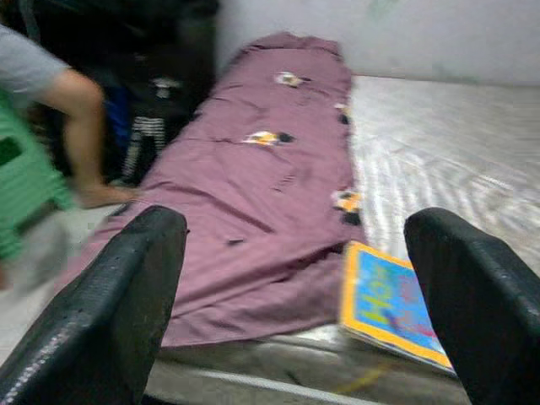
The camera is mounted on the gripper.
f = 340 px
Between the spot at pixel (140, 380) and the book at (383, 304), the lens is nearest to the spot at pixel (140, 380).
The spot at pixel (79, 90) appears at a camera distance of 102.5cm.
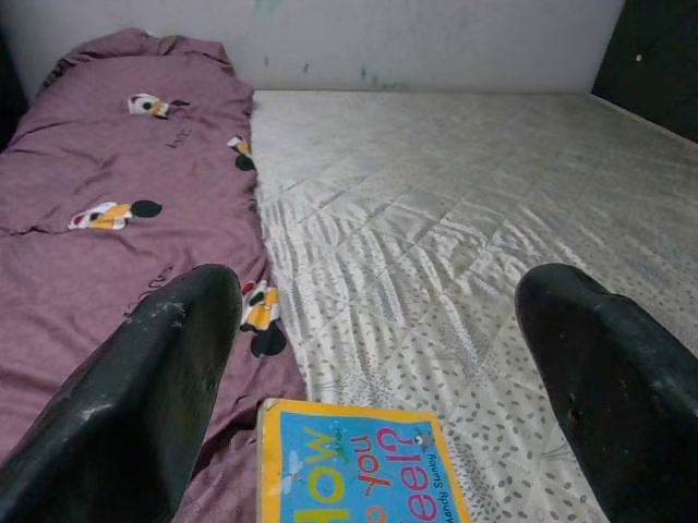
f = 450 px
Between the spot at pixel (393, 321) and the book at (360, 463), the lens is nearest to the book at (360, 463).
The spot at pixel (671, 224) appears at a camera distance of 83.5cm.
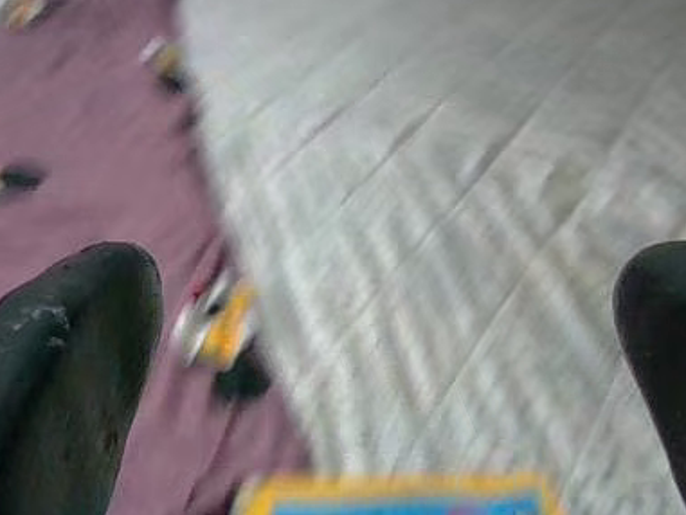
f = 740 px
Between the spot at pixel (622, 49) and the spot at pixel (587, 290), the lens is nearest to the spot at pixel (587, 290).
The spot at pixel (634, 198) appears at a camera distance of 64.4cm.
